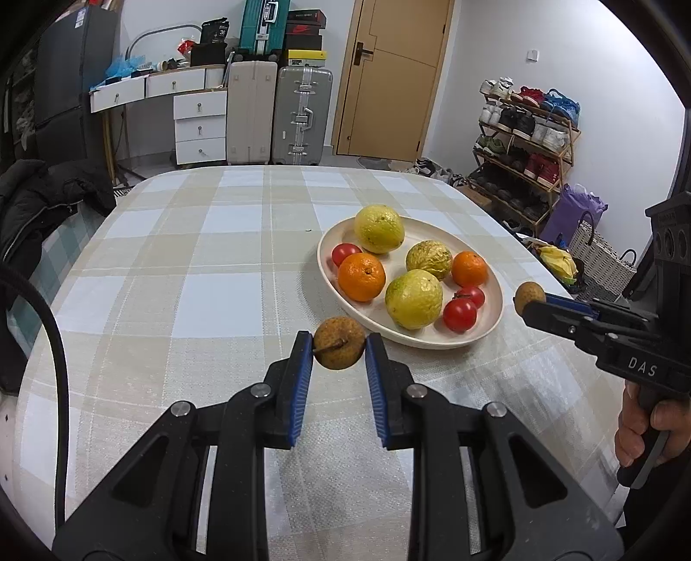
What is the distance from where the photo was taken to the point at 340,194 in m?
0.482

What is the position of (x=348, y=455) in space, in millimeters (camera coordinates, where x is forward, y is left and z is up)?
(162, -3, -126)

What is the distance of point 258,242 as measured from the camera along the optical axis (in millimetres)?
329

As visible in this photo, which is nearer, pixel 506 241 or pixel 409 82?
pixel 506 241

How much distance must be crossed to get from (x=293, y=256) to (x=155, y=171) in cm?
206.1

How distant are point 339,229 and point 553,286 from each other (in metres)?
0.406

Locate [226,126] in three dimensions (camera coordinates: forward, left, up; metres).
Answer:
(1.342, 0.737, 0.956)

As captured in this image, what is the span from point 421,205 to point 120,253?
538 mm

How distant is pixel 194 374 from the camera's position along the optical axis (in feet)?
0.599

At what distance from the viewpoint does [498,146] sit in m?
1.518

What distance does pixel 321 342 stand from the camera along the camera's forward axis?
0.123 metres

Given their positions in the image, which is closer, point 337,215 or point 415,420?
point 415,420

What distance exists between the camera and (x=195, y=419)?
62mm

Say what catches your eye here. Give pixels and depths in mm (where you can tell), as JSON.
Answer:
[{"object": "dark coat", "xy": [39, 194]}, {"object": "cream oval plate", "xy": [329, 242], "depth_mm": 319}, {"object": "woven basket", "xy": [599, 259]}, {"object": "stem", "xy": [334, 347], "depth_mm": 121}, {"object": "shoe rack", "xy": [523, 142]}]

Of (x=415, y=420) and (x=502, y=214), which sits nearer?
(x=415, y=420)

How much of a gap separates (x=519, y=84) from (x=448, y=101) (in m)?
0.888

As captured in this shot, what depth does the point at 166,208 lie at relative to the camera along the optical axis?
0.358 m

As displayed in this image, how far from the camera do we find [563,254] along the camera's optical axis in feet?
2.585
